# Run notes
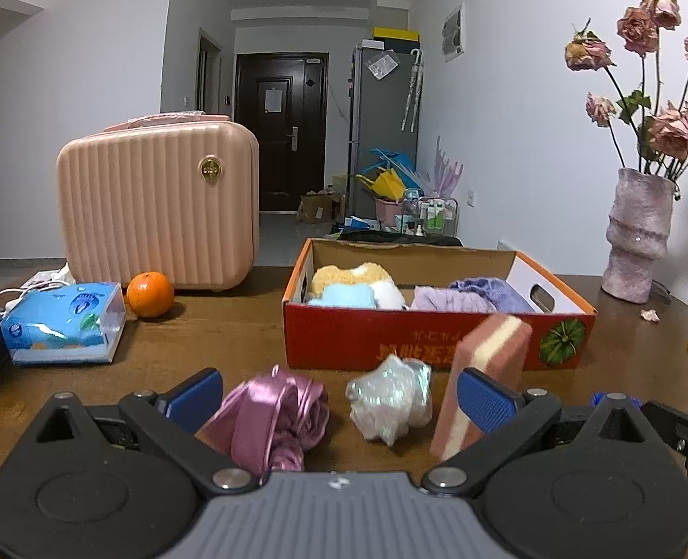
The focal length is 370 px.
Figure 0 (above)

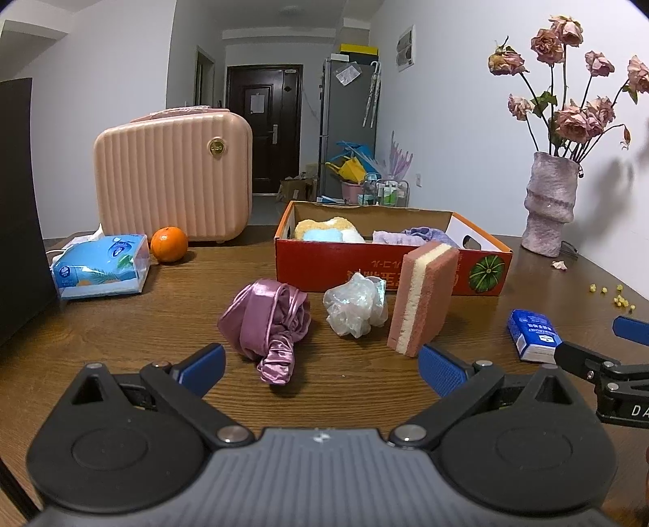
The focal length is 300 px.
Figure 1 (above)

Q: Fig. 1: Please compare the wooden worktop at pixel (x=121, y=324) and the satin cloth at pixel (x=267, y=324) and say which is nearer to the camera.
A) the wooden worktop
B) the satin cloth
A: B) the satin cloth
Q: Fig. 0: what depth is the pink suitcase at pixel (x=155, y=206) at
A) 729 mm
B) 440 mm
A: B) 440 mm
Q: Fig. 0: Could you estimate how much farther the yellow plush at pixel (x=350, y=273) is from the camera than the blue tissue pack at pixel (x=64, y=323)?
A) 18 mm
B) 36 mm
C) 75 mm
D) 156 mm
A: D) 156 mm
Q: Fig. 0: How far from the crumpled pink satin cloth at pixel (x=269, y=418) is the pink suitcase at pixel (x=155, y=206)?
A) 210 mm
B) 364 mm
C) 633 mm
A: B) 364 mm
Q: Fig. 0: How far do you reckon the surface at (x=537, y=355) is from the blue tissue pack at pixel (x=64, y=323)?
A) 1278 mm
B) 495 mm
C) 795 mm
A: B) 495 mm
